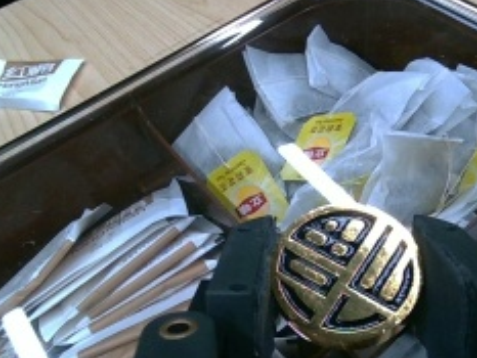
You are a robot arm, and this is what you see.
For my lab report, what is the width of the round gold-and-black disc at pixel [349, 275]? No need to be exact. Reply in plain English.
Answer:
Best guess: 0.03 m.
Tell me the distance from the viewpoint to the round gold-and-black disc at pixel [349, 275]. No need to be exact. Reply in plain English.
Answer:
Close to 0.08 m.
